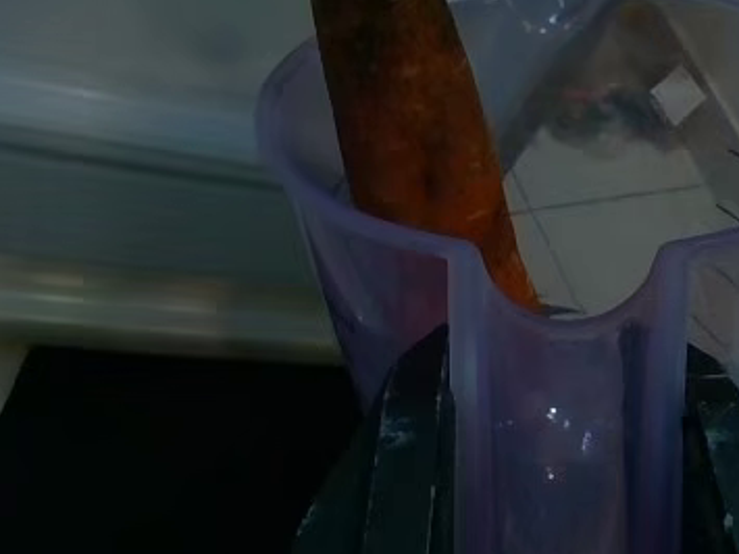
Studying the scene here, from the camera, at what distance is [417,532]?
70 millimetres

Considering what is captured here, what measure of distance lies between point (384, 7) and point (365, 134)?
0.067ft

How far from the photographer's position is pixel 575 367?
9.1 centimetres

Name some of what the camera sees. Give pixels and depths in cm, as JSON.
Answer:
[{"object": "carrot", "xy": [400, 40], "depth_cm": 13.1}, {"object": "translucent purple measuring cup", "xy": [577, 375], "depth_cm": 9.1}]

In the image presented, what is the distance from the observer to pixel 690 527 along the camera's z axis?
7.4 centimetres

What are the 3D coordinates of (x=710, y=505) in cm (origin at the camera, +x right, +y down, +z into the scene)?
(3.0, 2.0, 7.1)

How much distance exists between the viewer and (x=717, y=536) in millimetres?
69

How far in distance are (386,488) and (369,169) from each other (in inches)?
2.89

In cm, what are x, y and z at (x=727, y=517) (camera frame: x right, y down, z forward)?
(3.0, 2.1, 6.8)

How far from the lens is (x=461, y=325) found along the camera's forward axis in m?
0.095

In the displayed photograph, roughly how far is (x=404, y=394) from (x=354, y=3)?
0.072 m

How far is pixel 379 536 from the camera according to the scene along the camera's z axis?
7.1 centimetres

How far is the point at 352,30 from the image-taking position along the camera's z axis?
132 millimetres

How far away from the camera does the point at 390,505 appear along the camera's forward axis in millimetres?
73
